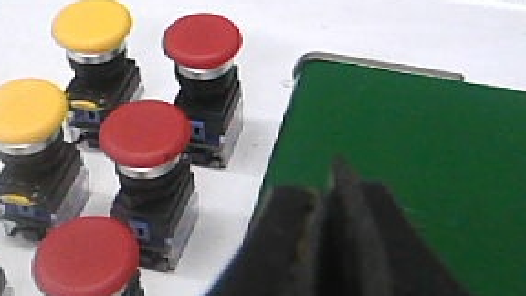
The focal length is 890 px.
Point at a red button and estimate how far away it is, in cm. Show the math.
Location: (86, 260)
Edges: (33, 260), (137, 260)
Span in the image = 137 − 33 = 104 px
Real span ≈ 3.8 cm
Depth = focal length × real span ÷ span in the image = 890 × 3.8 ÷ 104 = 32.5 cm
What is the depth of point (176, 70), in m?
0.432
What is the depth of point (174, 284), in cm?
41.4
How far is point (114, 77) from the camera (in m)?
0.453
